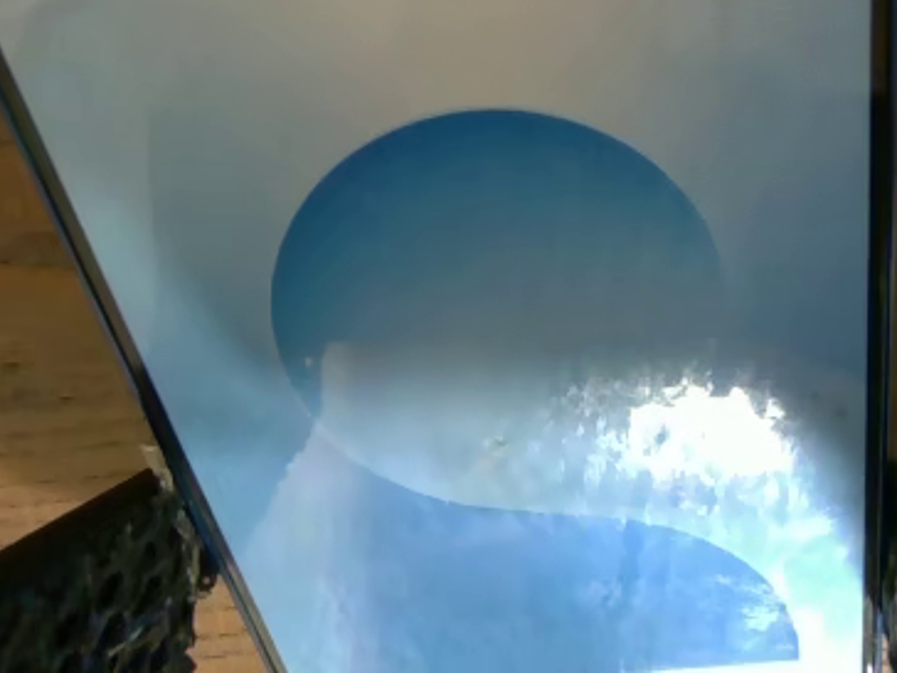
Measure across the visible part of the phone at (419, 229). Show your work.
Physical size ≈ 8.5 cm
Opposite edges: (60, 229), (890, 229)
Size in the image = 890 - 60 = 830 px
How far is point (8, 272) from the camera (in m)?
0.082
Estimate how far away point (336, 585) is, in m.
0.097
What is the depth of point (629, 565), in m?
0.097
